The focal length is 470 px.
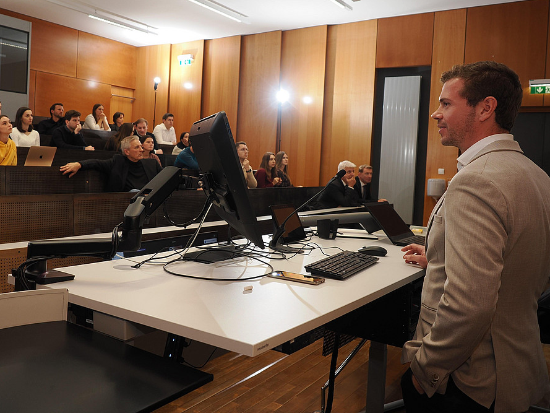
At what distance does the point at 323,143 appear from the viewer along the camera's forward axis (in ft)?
27.7

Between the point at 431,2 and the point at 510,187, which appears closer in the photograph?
the point at 510,187

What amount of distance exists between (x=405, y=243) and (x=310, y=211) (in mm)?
2385

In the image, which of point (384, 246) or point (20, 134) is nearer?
point (384, 246)

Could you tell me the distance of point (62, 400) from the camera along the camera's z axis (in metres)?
0.71

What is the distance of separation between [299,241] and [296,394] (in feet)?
2.62

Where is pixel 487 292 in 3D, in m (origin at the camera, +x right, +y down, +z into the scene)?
(0.49, 0.20, 1.08)

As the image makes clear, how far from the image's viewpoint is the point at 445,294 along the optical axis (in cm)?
113

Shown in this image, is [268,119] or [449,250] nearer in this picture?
[449,250]

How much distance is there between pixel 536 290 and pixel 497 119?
18.1 inches

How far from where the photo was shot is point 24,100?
8.35m

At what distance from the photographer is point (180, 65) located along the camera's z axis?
9.85 metres

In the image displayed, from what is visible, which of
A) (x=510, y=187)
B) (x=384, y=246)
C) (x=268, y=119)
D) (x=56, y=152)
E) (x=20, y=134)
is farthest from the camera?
(x=268, y=119)

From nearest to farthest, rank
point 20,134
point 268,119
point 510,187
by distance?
1. point 510,187
2. point 20,134
3. point 268,119

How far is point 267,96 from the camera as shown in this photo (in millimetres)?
8864

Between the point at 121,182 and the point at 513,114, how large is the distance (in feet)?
11.3

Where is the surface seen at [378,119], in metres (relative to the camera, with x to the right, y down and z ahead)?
(1.75, -1.46, 7.93)

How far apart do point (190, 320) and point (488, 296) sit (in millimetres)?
678

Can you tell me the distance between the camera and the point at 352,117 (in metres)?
8.04

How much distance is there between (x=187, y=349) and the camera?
1965 millimetres

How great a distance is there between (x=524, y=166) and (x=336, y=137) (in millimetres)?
7121

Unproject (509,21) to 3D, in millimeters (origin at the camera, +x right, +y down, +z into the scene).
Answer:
(3414, -2685, 6860)

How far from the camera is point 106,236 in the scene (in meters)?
2.71
